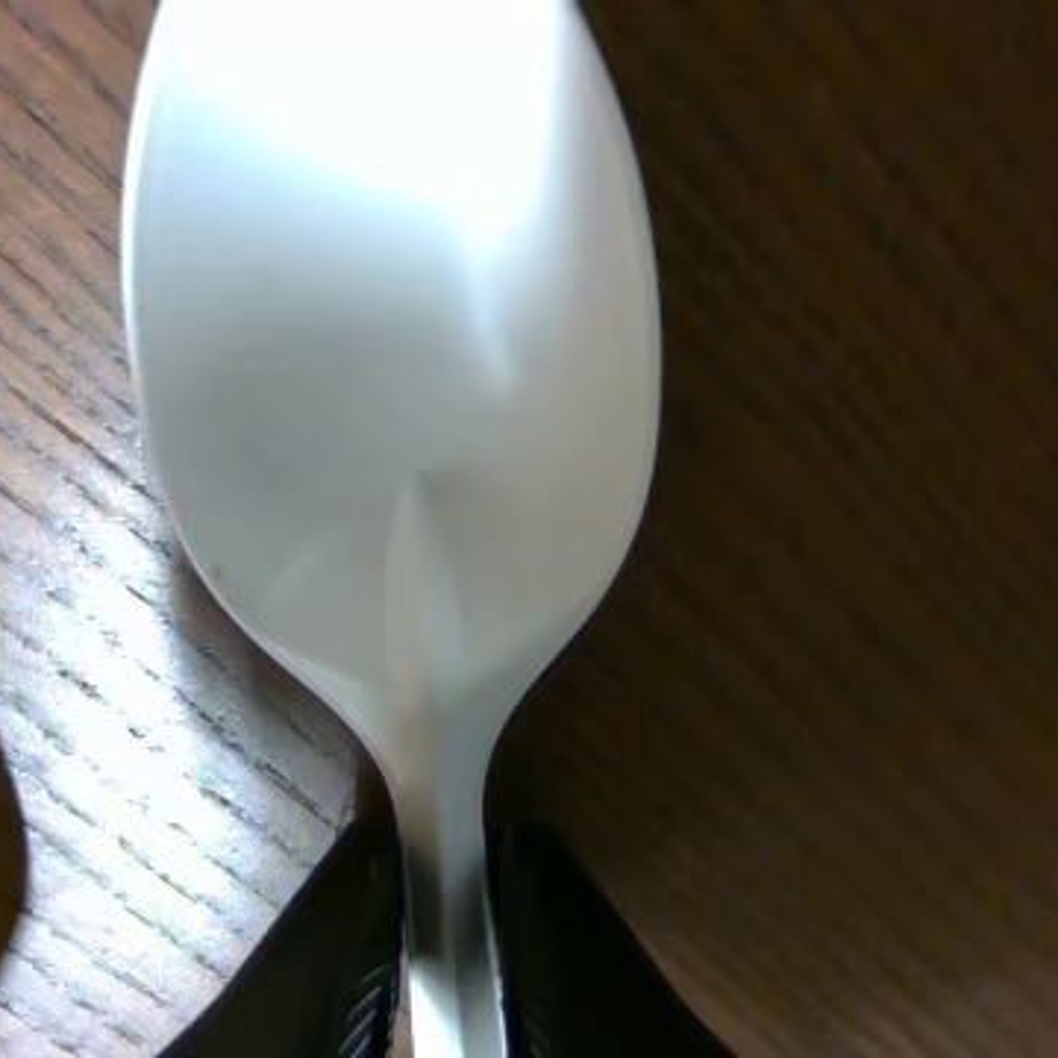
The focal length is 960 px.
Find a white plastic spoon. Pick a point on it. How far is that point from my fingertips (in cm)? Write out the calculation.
Where the fingertips would meet: at (429, 869), depth ≈ 9.5 cm
White plastic spoon: at (395, 318), depth ≈ 7.5 cm
Ahead = object depth − fingertip depth = 7.5 − 9.5 = -2.0 cm
Right of the fingertips ≈ -0.2 cm
Down from the fingertips ≈ -5.0 cm
Distance = √(ahead² + right² + down²) = √((-2.0)² + (-0.2)² + (-5.0)²) = 5.4 cm
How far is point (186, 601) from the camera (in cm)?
8.7
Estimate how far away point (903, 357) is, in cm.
7.9
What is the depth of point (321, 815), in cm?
9.5
